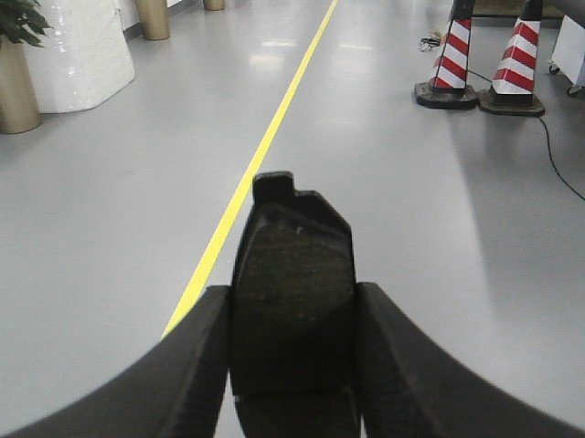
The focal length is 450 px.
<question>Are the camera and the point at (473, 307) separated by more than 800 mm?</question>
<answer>yes</answer>
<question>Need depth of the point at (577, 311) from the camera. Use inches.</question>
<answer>57.1 in</answer>
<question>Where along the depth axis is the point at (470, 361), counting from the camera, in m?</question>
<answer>1.297 m</answer>
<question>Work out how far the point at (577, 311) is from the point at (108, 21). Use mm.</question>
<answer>2981 mm</answer>
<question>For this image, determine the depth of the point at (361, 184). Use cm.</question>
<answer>208.6 cm</answer>
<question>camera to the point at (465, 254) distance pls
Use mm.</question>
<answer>1683 mm</answer>
